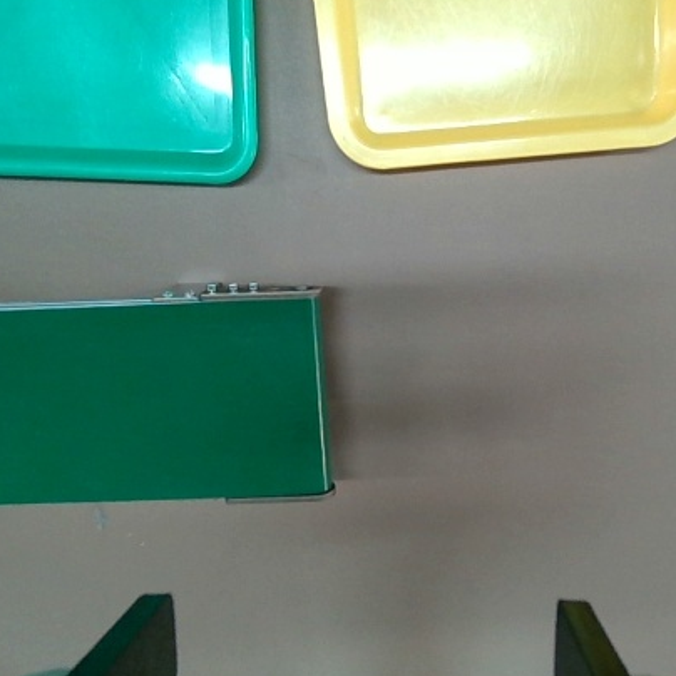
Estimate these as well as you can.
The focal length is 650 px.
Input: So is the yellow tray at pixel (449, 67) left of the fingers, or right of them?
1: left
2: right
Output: 2
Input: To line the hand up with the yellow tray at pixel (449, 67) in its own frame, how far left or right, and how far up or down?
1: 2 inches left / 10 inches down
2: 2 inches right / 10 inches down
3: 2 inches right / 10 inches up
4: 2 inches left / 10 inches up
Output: 3
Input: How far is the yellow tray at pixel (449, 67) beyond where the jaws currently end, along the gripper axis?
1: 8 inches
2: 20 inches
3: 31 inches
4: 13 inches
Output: 4
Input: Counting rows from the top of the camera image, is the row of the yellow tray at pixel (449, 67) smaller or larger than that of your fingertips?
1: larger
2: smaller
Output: 2
